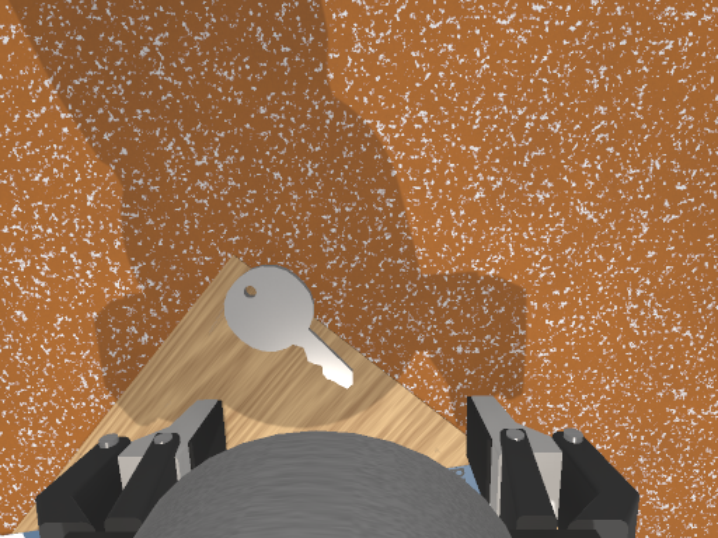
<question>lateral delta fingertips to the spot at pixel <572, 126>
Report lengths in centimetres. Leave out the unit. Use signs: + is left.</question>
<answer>-7.1</answer>
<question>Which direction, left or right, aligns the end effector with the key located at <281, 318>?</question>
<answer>left</answer>
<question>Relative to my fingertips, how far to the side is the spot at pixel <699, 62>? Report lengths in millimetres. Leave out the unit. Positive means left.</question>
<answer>-107</answer>
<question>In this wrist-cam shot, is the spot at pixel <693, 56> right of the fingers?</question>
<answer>Yes</answer>
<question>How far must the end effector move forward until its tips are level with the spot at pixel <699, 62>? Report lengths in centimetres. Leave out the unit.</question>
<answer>1.1</answer>
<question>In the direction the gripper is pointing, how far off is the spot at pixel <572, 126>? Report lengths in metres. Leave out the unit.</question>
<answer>0.009</answer>
